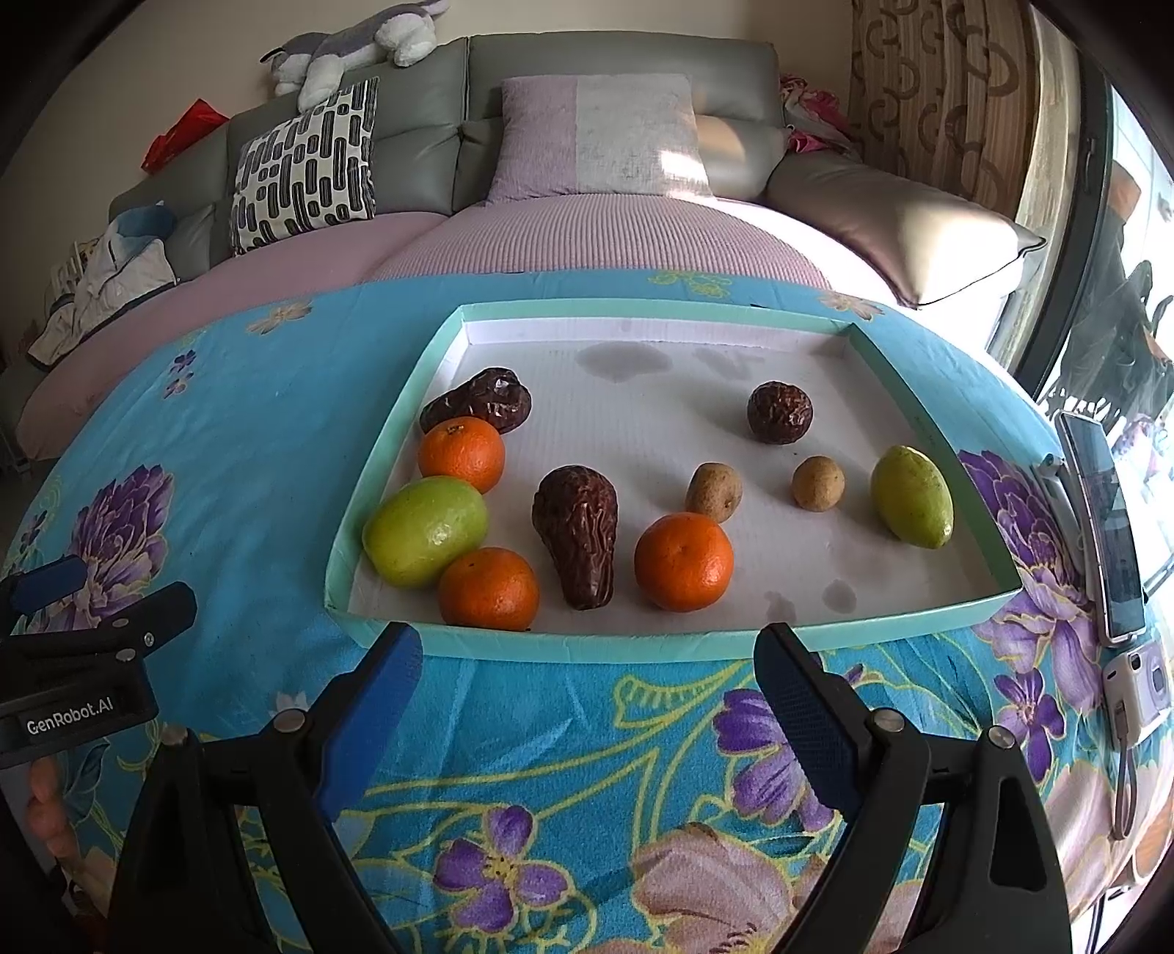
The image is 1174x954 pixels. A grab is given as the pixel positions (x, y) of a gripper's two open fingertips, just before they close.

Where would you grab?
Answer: [[702, 423], [839, 439]]

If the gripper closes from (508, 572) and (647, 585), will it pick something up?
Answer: No

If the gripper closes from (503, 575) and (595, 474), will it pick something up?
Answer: Yes

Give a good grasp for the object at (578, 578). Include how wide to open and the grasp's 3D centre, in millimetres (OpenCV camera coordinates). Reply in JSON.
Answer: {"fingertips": [[490, 575], [661, 504]], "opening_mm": 77, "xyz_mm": [-2, 13, 180]}

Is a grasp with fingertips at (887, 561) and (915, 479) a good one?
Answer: Yes

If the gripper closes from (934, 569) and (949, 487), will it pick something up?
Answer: No

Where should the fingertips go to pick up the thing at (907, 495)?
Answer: [[866, 467], [941, 572]]

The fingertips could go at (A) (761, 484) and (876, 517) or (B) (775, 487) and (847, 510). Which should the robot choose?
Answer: B

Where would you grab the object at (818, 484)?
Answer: [[780, 475], [841, 521]]

